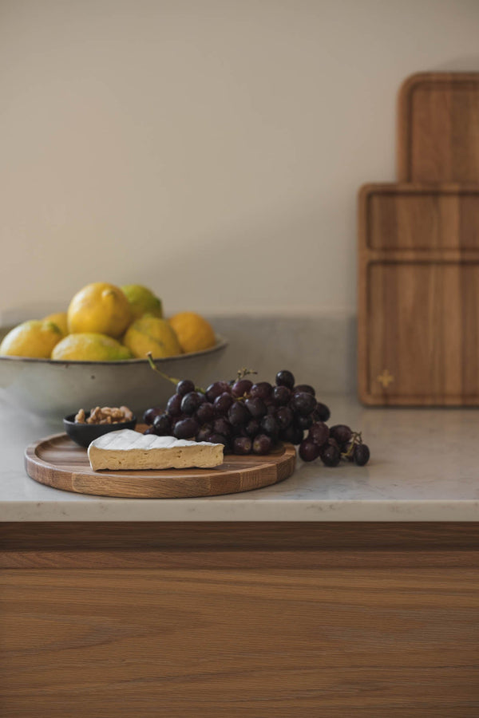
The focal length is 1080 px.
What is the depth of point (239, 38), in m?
1.59
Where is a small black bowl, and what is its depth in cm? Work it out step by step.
Position in the image: (92, 428)
Opposite edges: (65, 430), (136, 424)
Size in pixels = √((136 − 65)² + (430 − 424)²) = 71 px
Real size ≈ 7.7 cm
Distance from the camera = focal length × real size / size in pixels = 1080 × 7.7 / 71 = 117.1 cm
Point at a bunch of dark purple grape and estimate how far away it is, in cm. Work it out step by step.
Position in the image: (256, 419)
Opposite edges: (148, 409), (360, 435)
Size in pixels = √((360 − 148)² + (435 − 409)²) = 214 px
Real size ≈ 23.3 cm
Distance from the camera = focal length × real size / size in pixels = 1080 × 23.3 / 214 = 117.6 cm
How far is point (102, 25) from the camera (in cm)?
159.6
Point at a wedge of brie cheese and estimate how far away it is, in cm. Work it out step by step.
Position in the image: (150, 451)
Opposite edges: (88, 450), (222, 455)
Size in pixels = √((222 − 88)² + (455 − 450)²) = 134 px
Real size ≈ 13.4 cm
Distance from the camera = focal length × real size / size in pixels = 1080 × 13.4 / 134 = 108.0 cm
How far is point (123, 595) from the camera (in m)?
1.06
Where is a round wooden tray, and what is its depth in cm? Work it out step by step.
Position in the image: (152, 484)
Opposite edges: (27, 470), (288, 475)
Size in pixels = √((288 − 27)² + (475 − 470)²) = 261 px
Real size ≈ 25.9 cm
Distance from the camera = focal length × real size / size in pixels = 1080 × 25.9 / 261 = 107.2 cm
